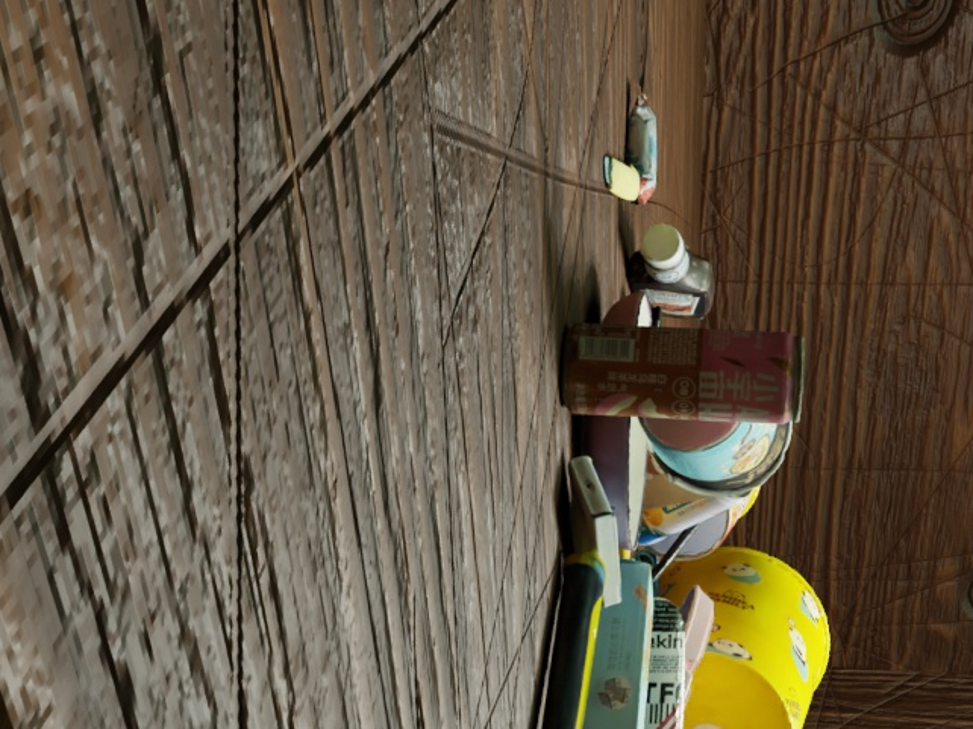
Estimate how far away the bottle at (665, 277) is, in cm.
128.4
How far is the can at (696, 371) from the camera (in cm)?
86.9
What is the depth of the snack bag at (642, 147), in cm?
122.2
